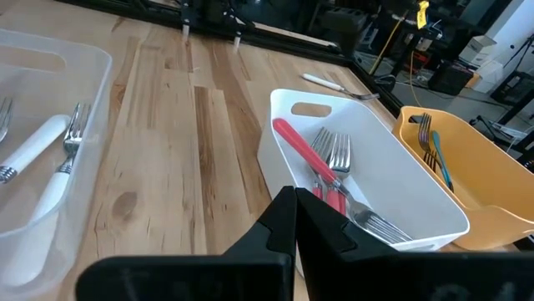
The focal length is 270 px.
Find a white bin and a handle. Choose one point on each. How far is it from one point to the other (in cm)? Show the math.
White bin: at (388, 182), depth ≈ 30.6 cm
Handle: at (282, 126), depth ≈ 31.6 cm
Offset across the image ≈ 13.6 cm
Depth offset = 31.6 - 30.6 = 1.0 cm
Total distance = √(offset across the image² + depth offset²) = √(13.6² + 1.0²) = 13.6 cm
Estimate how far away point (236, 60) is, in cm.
52.8
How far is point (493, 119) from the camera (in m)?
3.86
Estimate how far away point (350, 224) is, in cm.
7.2
